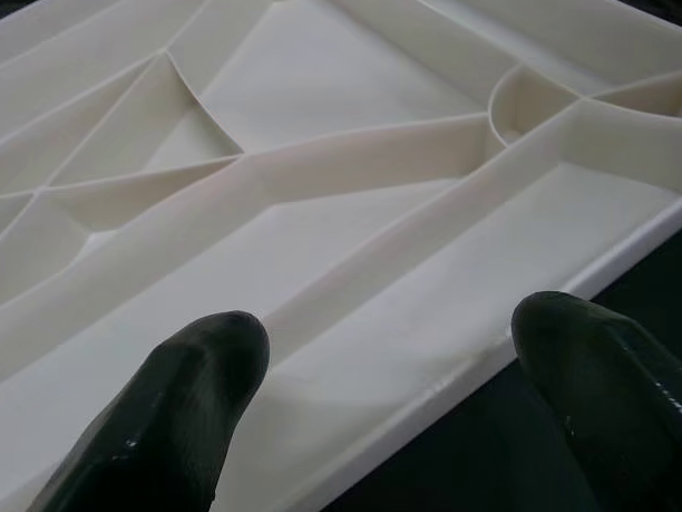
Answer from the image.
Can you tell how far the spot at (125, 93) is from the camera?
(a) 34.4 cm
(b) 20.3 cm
b
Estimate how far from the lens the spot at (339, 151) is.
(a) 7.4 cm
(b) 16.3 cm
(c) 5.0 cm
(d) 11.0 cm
b
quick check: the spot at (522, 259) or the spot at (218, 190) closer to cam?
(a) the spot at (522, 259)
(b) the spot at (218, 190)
a
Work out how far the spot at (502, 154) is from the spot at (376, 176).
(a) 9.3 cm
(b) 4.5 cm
b
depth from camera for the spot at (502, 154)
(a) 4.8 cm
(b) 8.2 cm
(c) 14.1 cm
c
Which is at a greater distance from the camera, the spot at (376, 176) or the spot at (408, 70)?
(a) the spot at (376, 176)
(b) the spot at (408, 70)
b
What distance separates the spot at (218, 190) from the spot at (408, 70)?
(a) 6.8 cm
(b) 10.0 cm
b
